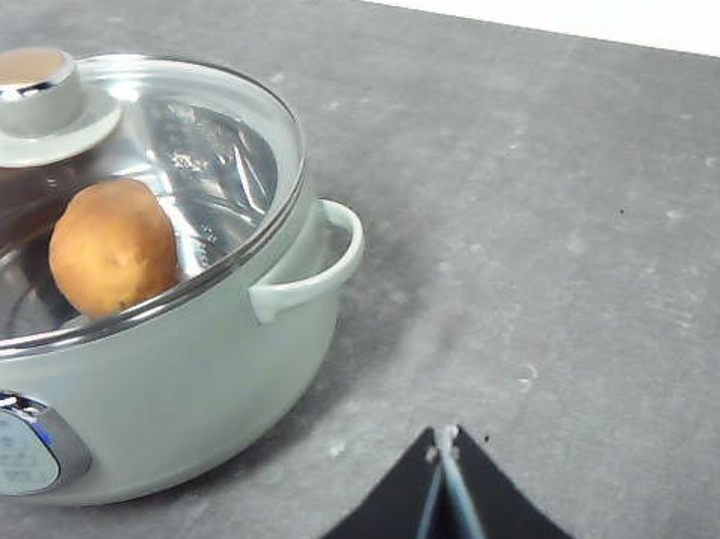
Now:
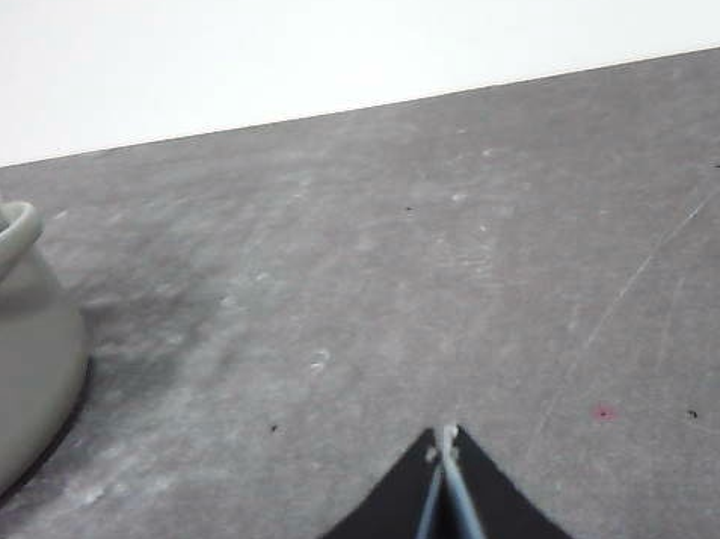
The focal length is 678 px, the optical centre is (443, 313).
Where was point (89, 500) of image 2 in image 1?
[334, 452]
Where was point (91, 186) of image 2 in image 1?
[303, 47]
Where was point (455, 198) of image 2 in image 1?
[670, 216]
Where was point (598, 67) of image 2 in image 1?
out of view
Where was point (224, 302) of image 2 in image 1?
[441, 268]
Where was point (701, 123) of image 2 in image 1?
out of view
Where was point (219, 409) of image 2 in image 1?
[440, 398]
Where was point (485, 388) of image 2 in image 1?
[676, 471]
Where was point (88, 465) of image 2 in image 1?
[330, 414]
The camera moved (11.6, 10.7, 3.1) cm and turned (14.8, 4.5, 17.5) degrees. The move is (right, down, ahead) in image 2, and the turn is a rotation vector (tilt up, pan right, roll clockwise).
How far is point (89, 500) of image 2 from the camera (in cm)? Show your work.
Match in image 1: (334, 452)
Lens distortion: small
Without the rotation = (334, 452) rotated by (-14.8, -4.5, -17.5) degrees = (347, 690)
Shift in x = 347 - 89 = 258 px
Pixels from centre = 347 - 443 = -96 px
Depth = (focal length * move right - pixels from centre * move ahead) / shift = (678 * 11.6 - (-96) * 3.1) / 258 = (7864.8 - (-297.6)) / 258 = 8162.4 / 258 = 31.6 cm
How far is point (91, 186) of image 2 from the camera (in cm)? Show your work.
Match in image 1: (303, 47)
Lens distortion: small
Without the rotation = (303, 47) rotated by (-14.8, -4.5, -17.5) degrees = (211, 287)
Shift in x = 211 - 91 = 120 px
Pixels from centre = 211 - 443 = -232 px
Depth = (focal length * move right - pixels from centre * move ahead) / shift = (678 * 11.6 - (-232) * 3.1) / 120 = (7864.8 - (-719.2)) / 120 = 8584 / 120 = 71.5 cm
